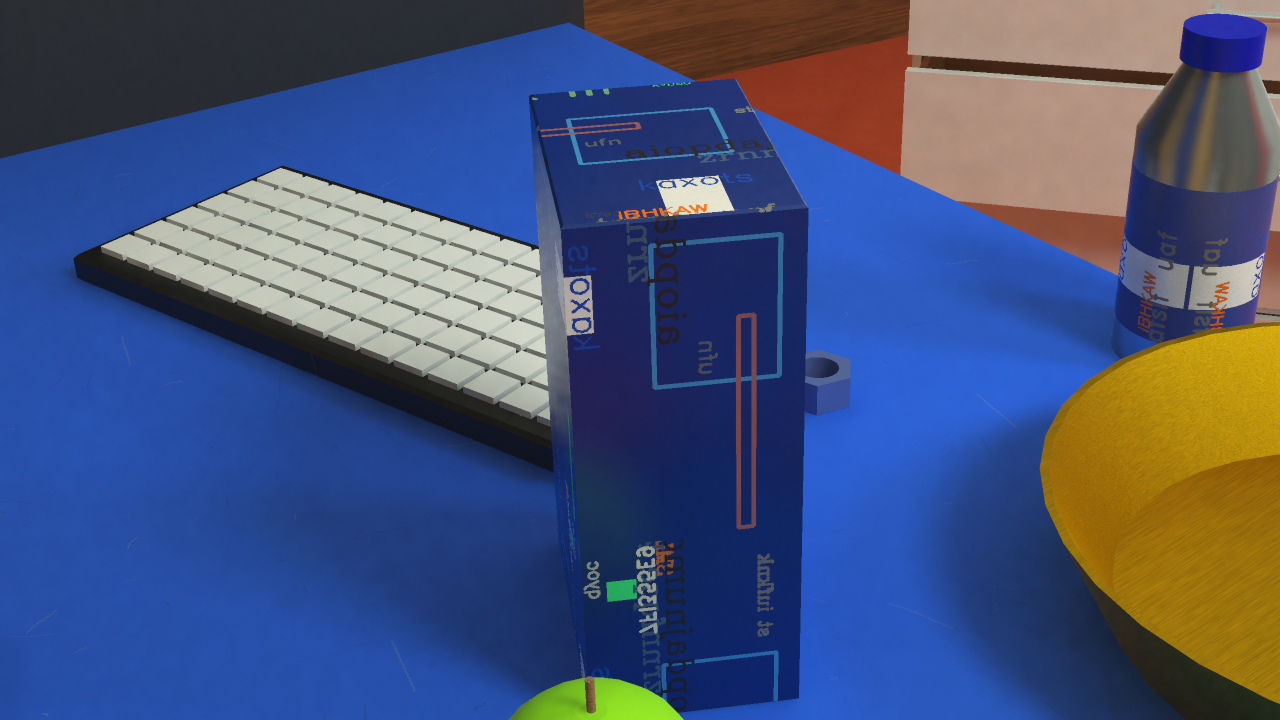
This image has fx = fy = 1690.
Question: What's the distance from my viewpoint to the spot at (x=821, y=160)?
Options: 202.7 centimeters | 89.0 centimeters | 134.3 centimeters | 58.9 centimeters
Answer: 89.0 centimeters

Question: am i right that the nut @ (x=826, y=382) is further from camera than the box @ (x=675, y=386)
Options: Yes | No
Answer: Yes

Question: Estimate how far from the lens the bottle @ (x=1200, y=191) is.
Options: 64.1 centimeters | 32.3 centimeters
Answer: 64.1 centimeters

Question: What is the distance between the camera and the spot at (x=6, y=294)?
Options: 36.0 centimeters | 16.6 centimeters | 78.1 centimeters
Answer: 78.1 centimeters

Question: Which of the spot at (x=713, y=409) and the spot at (x=75, y=221) is at the front, depth-wise?
Options: the spot at (x=75, y=221) | the spot at (x=713, y=409)
Answer: the spot at (x=713, y=409)

